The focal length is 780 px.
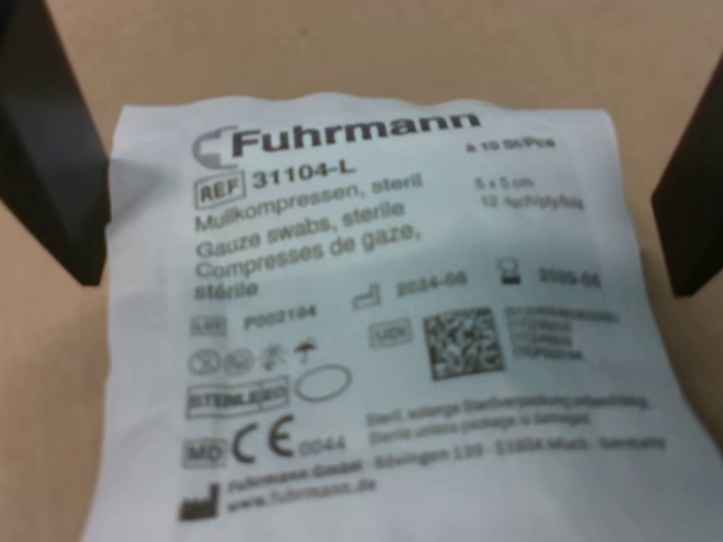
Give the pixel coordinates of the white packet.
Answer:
(407, 347)

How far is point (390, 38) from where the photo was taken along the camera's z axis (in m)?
0.156

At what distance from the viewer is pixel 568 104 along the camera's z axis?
14.3 cm

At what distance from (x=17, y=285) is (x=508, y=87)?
94 millimetres

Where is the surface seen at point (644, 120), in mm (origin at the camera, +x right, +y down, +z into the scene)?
(50, -27, 140)

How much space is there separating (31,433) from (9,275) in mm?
30

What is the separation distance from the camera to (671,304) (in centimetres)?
12.2

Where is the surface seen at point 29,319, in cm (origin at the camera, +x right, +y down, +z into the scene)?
(-5.5, 0.8, 13.1)

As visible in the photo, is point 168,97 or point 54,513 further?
point 168,97

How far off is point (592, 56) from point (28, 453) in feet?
0.389

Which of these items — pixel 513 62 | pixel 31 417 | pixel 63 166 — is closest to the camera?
pixel 63 166

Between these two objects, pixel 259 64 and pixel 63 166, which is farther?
pixel 259 64

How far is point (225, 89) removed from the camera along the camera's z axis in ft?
0.500

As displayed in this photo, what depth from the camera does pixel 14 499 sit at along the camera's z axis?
0.378 ft

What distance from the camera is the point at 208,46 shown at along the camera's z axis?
0.522 feet

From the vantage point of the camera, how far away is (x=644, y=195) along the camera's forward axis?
0.132 m

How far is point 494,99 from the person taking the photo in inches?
5.72
